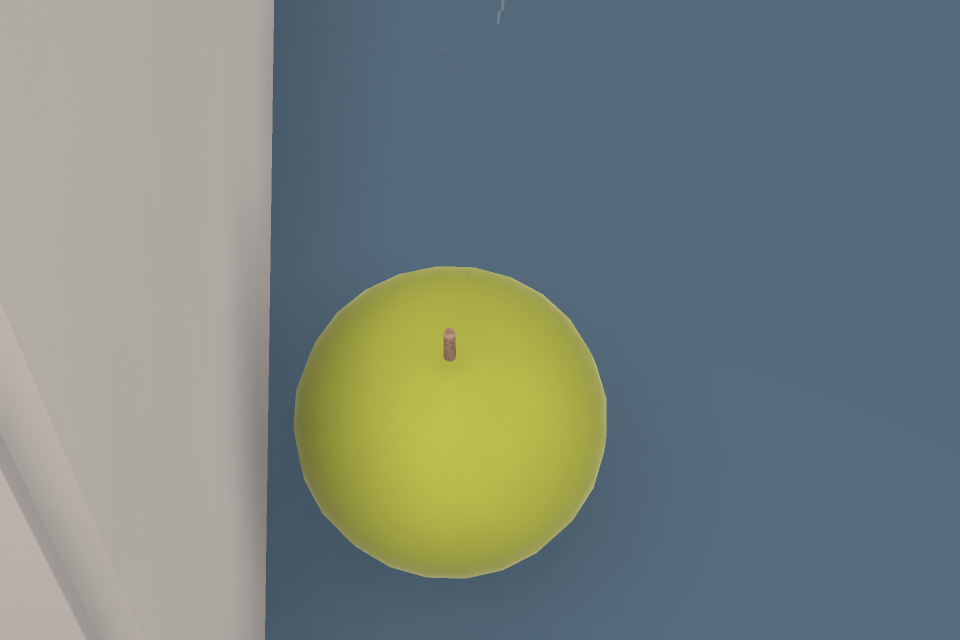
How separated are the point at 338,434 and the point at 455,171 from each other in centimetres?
11.3

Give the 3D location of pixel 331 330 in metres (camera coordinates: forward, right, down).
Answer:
(0.433, -0.032, 0.002)

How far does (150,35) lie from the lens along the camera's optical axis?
0.293 metres

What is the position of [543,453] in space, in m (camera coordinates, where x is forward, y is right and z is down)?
(0.417, 0.013, 0.028)

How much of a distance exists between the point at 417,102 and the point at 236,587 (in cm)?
17.0

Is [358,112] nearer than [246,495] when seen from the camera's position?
No

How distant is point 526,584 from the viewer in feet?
1.510

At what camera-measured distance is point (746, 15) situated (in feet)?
1.755

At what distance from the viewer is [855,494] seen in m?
0.471

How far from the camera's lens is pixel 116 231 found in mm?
257

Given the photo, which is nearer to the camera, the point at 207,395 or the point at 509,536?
the point at 207,395

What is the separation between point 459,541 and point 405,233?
0.108 meters

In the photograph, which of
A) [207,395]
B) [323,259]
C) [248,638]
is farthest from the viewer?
[323,259]

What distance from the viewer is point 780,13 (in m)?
0.535

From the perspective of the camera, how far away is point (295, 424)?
0.437 metres

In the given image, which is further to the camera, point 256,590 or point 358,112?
point 358,112

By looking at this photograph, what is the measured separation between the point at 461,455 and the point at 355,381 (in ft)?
0.090

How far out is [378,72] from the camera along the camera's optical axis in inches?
20.69

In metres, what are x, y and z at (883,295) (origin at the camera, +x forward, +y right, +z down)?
(0.496, 0.099, -0.006)

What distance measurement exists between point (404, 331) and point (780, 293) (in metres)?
0.117

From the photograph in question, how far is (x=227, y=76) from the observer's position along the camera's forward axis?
0.405 m

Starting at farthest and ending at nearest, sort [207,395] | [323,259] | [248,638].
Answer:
[323,259] → [248,638] → [207,395]

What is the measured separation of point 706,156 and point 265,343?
4.86 inches
